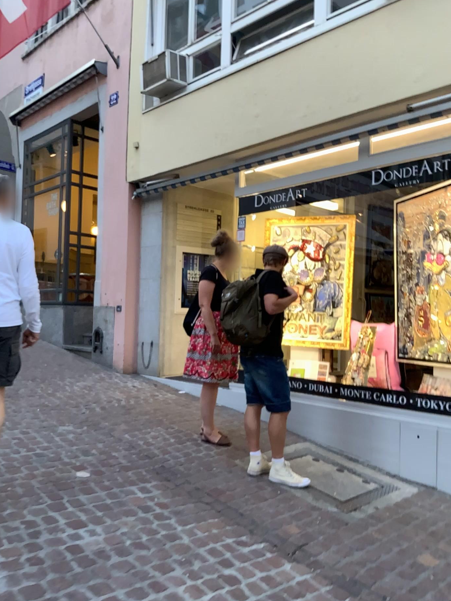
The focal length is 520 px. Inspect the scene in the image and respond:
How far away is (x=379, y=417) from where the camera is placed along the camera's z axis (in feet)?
13.6

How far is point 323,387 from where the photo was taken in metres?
4.68

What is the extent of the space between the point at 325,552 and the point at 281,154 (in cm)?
334

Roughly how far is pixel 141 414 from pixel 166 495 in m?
1.60

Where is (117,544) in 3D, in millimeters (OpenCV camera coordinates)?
(-534, 1206, 2587)

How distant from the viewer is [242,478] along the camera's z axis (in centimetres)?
364

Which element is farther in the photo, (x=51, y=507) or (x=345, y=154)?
(x=345, y=154)

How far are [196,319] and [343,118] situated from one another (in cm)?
206

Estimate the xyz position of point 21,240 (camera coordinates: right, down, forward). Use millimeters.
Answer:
(-1209, -355, 3095)

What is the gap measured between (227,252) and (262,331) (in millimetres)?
1003

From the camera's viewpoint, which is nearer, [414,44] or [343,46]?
[414,44]

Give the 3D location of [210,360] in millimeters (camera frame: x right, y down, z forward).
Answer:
(-121, 489, 4248)

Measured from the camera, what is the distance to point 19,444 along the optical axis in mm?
3590

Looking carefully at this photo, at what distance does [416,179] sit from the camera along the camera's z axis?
411cm

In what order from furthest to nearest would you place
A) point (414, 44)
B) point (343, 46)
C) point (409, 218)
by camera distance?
point (409, 218) > point (343, 46) > point (414, 44)

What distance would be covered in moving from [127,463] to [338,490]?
146 cm

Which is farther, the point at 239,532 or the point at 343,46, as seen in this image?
the point at 343,46

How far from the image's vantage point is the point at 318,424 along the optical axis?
4567 mm

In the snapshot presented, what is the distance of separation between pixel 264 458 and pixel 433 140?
9.05ft

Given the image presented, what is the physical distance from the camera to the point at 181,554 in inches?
102

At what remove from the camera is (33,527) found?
8.59 ft

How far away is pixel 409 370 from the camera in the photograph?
183 inches

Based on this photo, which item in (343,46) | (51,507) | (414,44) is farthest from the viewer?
(343,46)
